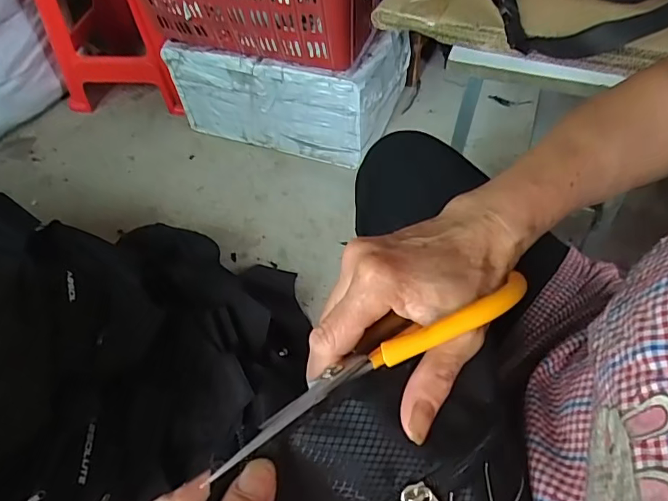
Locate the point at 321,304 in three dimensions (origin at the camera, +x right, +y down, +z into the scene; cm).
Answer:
(-2.3, 10.2, 94.0)

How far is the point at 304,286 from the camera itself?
0.948 meters

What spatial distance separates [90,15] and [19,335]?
1.029 meters

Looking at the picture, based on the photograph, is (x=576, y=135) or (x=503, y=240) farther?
(x=576, y=135)

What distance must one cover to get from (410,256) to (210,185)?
36.55 inches

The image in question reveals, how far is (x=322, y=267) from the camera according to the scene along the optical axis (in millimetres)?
996

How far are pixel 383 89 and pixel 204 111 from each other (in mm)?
420

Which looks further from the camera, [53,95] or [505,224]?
[53,95]

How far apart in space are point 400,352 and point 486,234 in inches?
3.46

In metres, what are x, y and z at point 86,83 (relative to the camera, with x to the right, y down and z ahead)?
(-0.601, -0.405, 1.199)

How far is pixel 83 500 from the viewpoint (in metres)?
0.663

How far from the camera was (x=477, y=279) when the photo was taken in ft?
0.837

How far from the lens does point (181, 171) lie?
115.5cm

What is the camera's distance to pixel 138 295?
78.1 cm

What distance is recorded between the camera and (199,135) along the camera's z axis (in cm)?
121.0

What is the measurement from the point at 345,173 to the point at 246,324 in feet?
1.581

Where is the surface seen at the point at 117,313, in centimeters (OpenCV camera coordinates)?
(-33.5, 9.8, 76.5)

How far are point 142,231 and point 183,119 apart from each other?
455 millimetres

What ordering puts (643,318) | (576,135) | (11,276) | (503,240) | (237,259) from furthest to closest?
(237,259) → (11,276) → (576,135) → (503,240) → (643,318)

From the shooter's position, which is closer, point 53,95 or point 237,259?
point 237,259

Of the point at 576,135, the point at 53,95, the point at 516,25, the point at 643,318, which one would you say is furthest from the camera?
the point at 53,95

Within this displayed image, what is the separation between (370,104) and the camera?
3.336ft

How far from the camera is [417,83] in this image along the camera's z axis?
4.278ft
